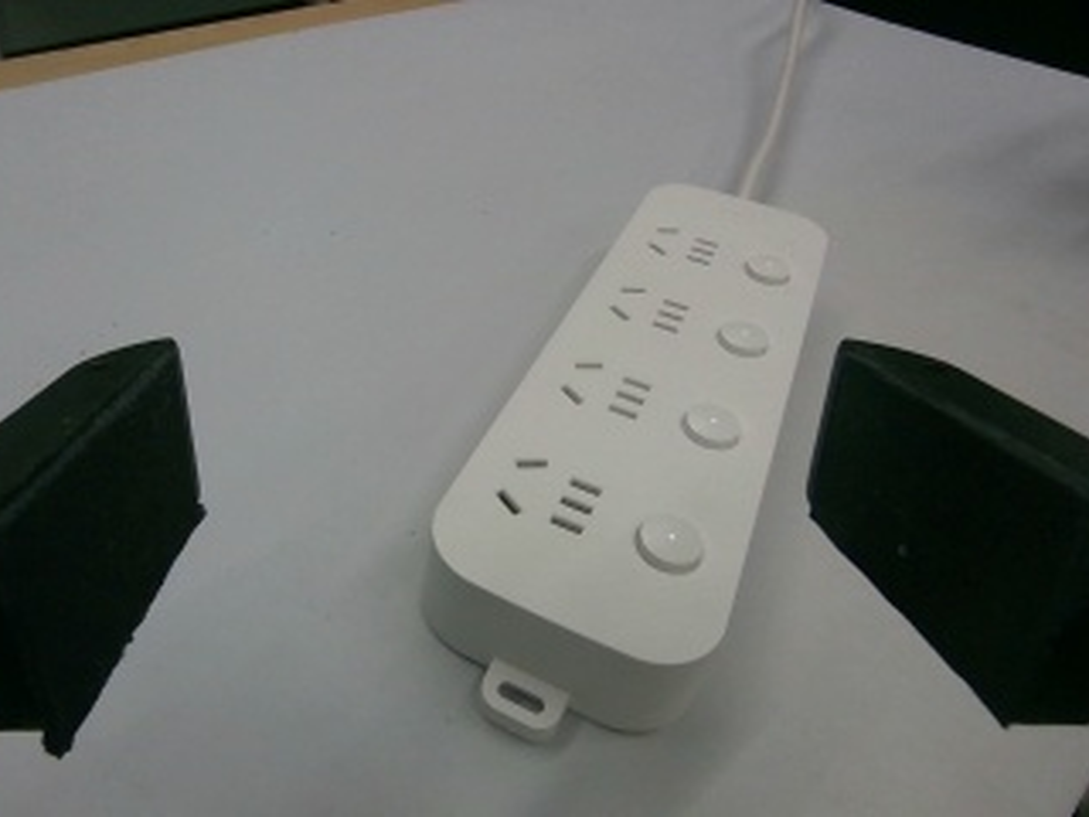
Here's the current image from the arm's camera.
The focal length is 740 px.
Judging by the image, how wide do you think the white plastic power strip near column 593, row 519 is? A rough figure will do. Use a full sentence.

The white plastic power strip near column 593, row 519 is approximately 7 cm in width.

Estimate how far from the lens the white plastic power strip near column 593, row 519 is. A rough figure will do. Use a full sentence.

The depth at the white plastic power strip near column 593, row 519 is 17 cm.

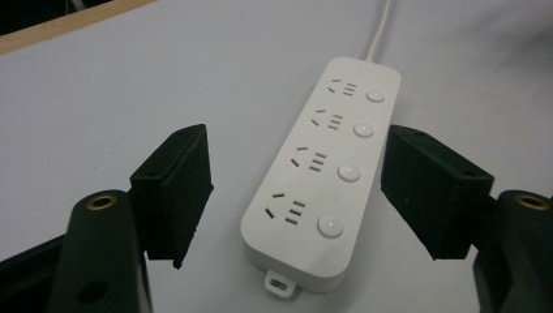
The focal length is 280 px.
Estimate how far from the lens the white plastic power strip near column 301, row 218 is. A rough figure will do. Use a full sentence.

The depth at the white plastic power strip near column 301, row 218 is 17 cm.

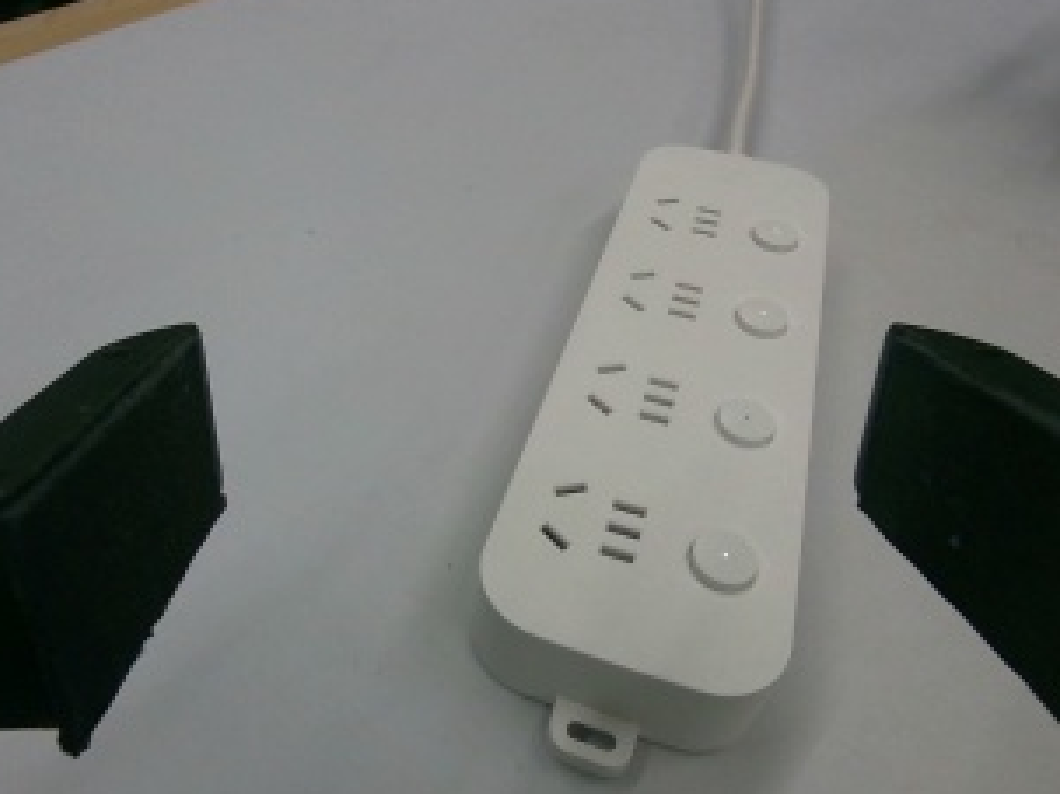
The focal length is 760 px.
Estimate how far from the lens the white plastic power strip near column 631, row 631 is. A rough figure will do. Use a full sentence.

The depth at the white plastic power strip near column 631, row 631 is 16 cm.

